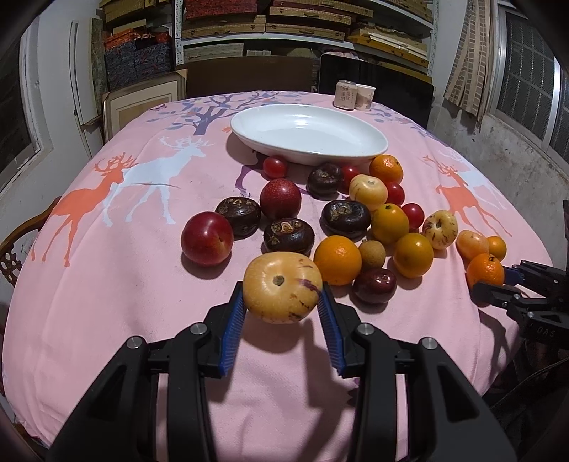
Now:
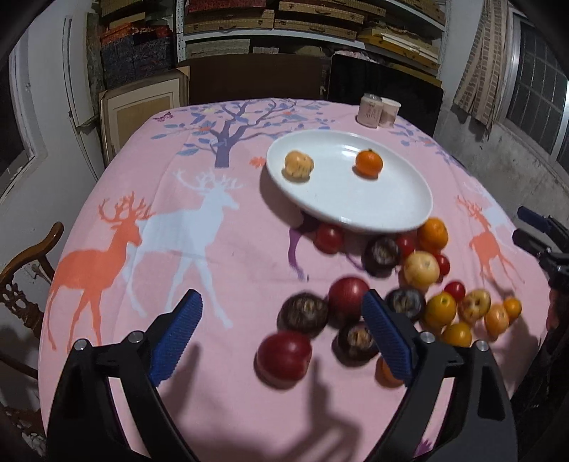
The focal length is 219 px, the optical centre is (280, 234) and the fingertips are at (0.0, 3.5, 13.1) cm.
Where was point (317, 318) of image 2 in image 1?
[245, 211]
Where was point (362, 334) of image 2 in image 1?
[287, 224]
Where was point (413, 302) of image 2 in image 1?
[353, 210]
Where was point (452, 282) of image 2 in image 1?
[407, 204]
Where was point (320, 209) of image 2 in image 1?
[266, 143]
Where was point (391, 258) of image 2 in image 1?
[332, 178]
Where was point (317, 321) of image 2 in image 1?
[244, 214]
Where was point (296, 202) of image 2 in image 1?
[248, 143]
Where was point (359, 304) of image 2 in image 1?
[287, 202]
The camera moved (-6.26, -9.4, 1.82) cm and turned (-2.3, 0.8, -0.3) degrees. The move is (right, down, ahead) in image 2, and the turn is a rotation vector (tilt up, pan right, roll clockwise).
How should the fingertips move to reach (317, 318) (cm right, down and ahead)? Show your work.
Same point in image 1: (245, 211)
Lens distortion: small
With the camera's turn undone = (245, 211) rotated by (2.3, -0.8, 0.3) degrees = (242, 202)
Shift in y = 202 − 318 = -116 px
Pixels from centre = 202 − 234 = -32 px
Depth = (focal length × move down − pixels from centre × move ahead) ÷ shift = (219 × (-9.4) − (-32) × 1.82) ÷ (-116) = (-2058.6 − (-58.24)) ÷ (-116) = -2000.36 ÷ (-116) = 17.2 cm
Right of the camera ≈ 3.1 cm
Down from the camera ≈ 7.0 cm
From the fingertips = (right, down, depth) − fingertips = (3.1, 7.0, 17.2) − (0.0, 3.5, 13.1) = (3.1, 3.5, 4.1) cm
Is that point where the fingertips would close? no
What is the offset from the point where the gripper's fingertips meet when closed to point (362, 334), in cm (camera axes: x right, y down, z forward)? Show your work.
Same point in image 1: (287, 224)
Lens distortion: too large to triangulate
Depth ≈ 15.3 cm
Right of the camera ≈ 6.5 cm
Down from the camera ≈ 8.0 cm
From the fingertips = (right, down, depth) − fingertips = (6.5, 8.0, 15.3) − (0.0, 3.5, 13.1) = (6.5, 4.5, 2.2) cm
Is that point where the fingertips would close? no
